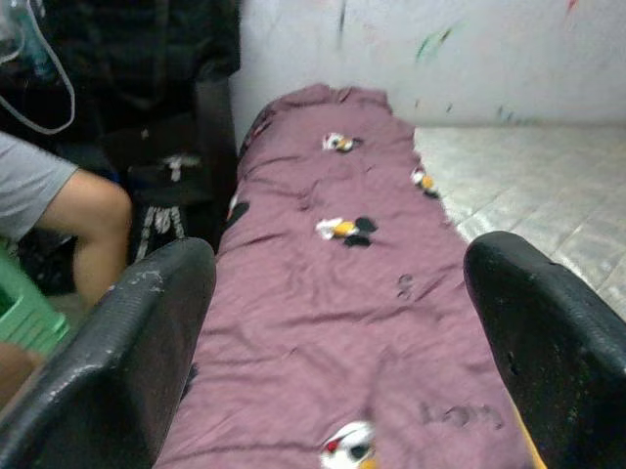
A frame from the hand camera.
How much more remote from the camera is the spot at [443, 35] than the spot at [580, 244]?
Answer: 0.496 m.
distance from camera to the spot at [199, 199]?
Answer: 1.118 m.
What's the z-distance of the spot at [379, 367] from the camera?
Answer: 0.478 m.
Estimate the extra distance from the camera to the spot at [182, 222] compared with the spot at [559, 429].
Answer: 1.040 m.
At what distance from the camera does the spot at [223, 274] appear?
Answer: 0.686 m.
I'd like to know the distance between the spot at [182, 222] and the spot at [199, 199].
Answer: 0.077 m.
